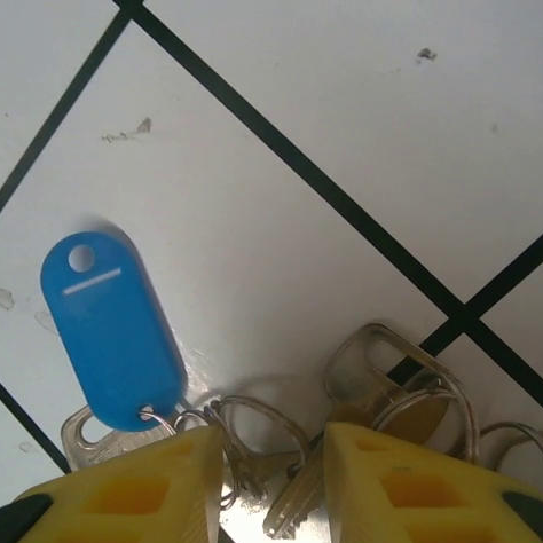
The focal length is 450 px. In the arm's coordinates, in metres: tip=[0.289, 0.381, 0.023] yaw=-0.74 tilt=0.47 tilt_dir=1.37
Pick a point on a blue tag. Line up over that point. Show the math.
Blue tag: pixel (99, 294)
Spot straight below the gripper: (284, 428)
Offset right in the image ≈ -0.043 m
Offset up in the image ≈ 0.030 m
Image right, in the arm's axes = (cos(yaw), sin(yaw)) = (cos(-0.74), sin(-0.74)) = (0.738, -0.674)
Image up, in the arm's axes = (-sin(yaw), cos(yaw)) = (0.674, 0.738)
Move = offset right × image right + offset up × image up = -0.043 × (0.738, -0.674) + 0.030 × (0.674, 0.738) = (-0.012, 0.051) m
Goal = tip + move = (0.289, 0.381) + (-0.012, 0.051) = (0.277, 0.432) m
Length of the move = √((-0.012)² + 0.051²) = 0.052 m
Lined up before moving (within 0.02 m)? 0.052 ≥ 0.02, so no
